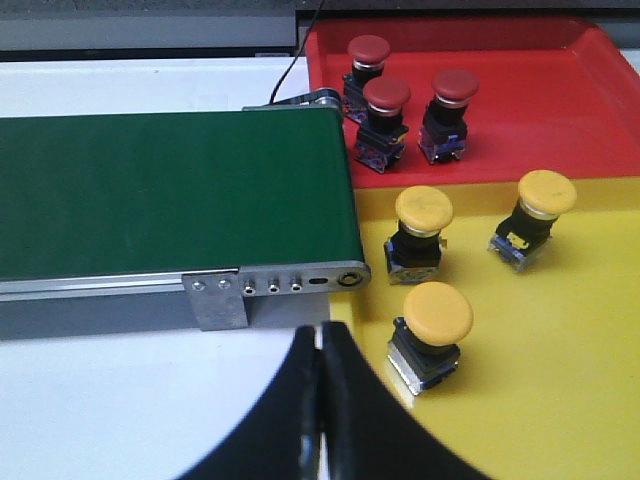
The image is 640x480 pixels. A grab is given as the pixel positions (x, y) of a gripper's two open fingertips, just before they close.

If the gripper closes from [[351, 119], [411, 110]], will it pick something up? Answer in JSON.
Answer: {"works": true}

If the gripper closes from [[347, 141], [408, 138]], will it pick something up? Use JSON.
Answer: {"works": false, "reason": "slips"}

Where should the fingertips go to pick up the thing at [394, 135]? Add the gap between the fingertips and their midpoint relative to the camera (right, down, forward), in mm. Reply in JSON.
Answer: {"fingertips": [[349, 116], [418, 123]], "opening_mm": 59, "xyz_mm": [51, -94, 417]}

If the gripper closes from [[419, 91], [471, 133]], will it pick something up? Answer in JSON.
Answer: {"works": true}

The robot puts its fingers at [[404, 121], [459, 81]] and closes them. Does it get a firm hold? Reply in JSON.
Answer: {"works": false, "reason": "blocked"}

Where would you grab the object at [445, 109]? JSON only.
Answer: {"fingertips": [[414, 103], [483, 116]]}

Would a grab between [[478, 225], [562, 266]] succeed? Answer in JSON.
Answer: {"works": false, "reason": "slips"}

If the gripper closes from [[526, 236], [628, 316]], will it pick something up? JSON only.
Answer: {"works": false, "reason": "finger_hits_object"}

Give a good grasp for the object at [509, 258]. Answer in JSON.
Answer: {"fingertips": [[493, 200], [575, 235]]}

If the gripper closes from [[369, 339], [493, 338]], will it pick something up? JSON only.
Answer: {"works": true}

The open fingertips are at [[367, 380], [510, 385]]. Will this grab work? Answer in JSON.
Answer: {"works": false, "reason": "slips"}

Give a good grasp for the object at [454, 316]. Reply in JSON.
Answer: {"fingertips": [[382, 315], [479, 355]]}

